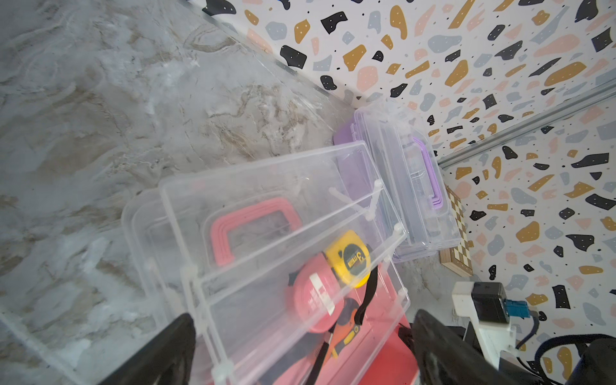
How far does the arm still need to advance before the fingertips are even with the pink handle?
Answer: 6.5 inches
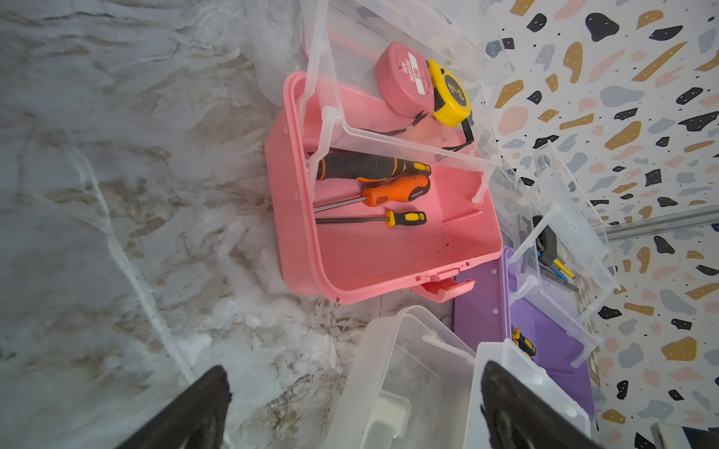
How far does the arm still need to advance before the fingertips are even with the pink toolbox at pixel (348, 262)?
Answer: 6.0 inches
